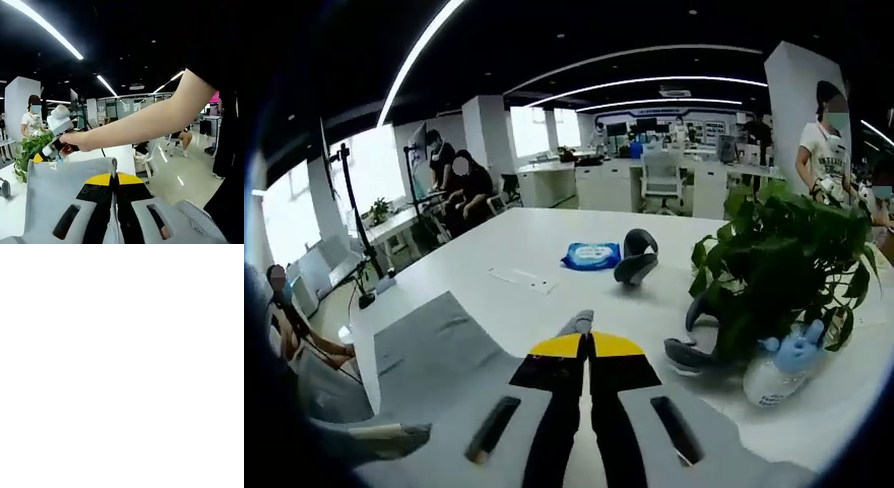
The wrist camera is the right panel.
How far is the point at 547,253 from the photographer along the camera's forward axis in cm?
74.4

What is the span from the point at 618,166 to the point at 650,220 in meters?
1.891

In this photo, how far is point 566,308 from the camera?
488mm

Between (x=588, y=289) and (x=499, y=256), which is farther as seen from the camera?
(x=499, y=256)

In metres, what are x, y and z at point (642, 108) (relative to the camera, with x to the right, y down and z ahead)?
(1.875, -3.970, 5.606)

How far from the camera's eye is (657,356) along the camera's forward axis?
1.092 feet

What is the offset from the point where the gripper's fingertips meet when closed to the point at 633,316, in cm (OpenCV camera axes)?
(10.3, 11.8, 30.8)

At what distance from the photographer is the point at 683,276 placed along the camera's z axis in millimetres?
525

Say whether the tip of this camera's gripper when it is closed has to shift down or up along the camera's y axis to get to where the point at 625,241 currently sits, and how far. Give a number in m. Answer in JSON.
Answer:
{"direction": "up", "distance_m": 0.042}

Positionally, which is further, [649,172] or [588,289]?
[649,172]

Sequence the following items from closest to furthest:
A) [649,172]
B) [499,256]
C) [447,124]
[499,256] → [649,172] → [447,124]

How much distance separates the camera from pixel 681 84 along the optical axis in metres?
4.252

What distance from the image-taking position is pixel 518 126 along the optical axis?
5.019 metres

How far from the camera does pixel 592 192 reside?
9.464 ft

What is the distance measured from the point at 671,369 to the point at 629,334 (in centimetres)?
11.8

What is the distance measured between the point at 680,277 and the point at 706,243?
0.136 metres

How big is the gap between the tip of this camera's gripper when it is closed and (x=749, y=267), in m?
0.238

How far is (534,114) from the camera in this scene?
5369 mm

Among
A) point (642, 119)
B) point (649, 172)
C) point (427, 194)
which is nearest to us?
point (427, 194)

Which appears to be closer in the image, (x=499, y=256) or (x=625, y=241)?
(x=625, y=241)

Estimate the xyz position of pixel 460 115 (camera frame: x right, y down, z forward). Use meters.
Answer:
(-2.925, -2.959, 4.028)

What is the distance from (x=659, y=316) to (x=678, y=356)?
0.154 metres

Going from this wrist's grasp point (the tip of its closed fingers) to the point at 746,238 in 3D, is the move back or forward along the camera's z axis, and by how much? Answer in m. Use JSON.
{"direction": "forward", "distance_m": 0.114}

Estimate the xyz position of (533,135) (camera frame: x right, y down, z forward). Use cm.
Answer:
(-133.6, -282.2, 543.6)

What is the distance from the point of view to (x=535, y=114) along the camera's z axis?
5.389 m

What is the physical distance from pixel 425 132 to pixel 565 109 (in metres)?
5.399

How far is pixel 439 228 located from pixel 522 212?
1.589 metres
